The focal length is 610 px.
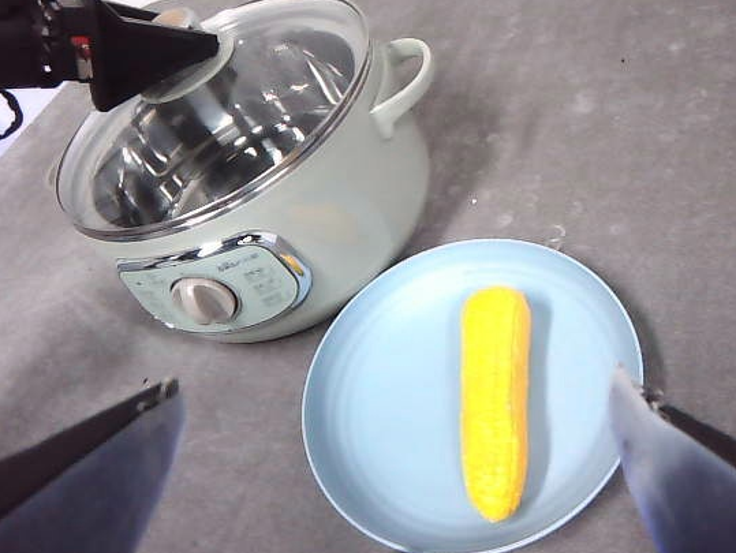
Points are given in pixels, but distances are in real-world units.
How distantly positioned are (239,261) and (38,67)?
0.507 ft

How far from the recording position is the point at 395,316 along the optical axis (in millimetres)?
420

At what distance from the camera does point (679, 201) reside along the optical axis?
15.59 inches

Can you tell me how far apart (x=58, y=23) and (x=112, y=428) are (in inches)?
12.76

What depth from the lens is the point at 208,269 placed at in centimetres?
37.0

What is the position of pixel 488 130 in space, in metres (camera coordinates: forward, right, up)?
(0.515, 0.101, 0.124)

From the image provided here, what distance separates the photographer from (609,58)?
0.510 meters

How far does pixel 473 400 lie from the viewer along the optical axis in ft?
1.065

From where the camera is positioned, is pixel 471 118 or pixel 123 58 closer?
pixel 123 58

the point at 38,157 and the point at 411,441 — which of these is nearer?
the point at 411,441

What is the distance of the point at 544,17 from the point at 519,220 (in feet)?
0.849

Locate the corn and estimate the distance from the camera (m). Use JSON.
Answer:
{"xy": [496, 403], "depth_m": 0.318}

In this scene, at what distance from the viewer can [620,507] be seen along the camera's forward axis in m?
0.301

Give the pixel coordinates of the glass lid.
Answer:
(269, 74)

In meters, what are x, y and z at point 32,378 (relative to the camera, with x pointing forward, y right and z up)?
(0.540, -0.284, -0.087)

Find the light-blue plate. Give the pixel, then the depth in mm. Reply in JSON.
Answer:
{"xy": [378, 417], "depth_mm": 382}

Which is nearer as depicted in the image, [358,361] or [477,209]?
[358,361]

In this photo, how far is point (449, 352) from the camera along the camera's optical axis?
15.38 inches

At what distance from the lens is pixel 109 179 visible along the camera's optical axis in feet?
1.531

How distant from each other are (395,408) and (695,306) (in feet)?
0.615
